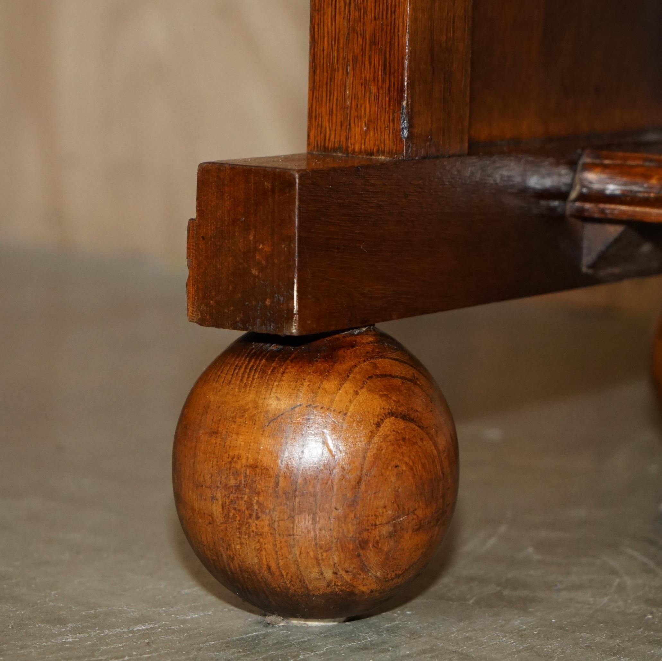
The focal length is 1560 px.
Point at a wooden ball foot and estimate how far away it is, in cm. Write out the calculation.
Location: (316, 470)
Edges: (278, 613), (351, 331)
Apparent span = √((351 - 278)² + (613 - 331)²) = 291 px
Actual span ≈ 10.5 cm
Distance = focal length · actual span / apparent span = 1560 · 10.5 / 291 = 56.3 cm
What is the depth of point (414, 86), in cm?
58.6
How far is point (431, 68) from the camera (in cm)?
59.4
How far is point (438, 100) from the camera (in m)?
0.601
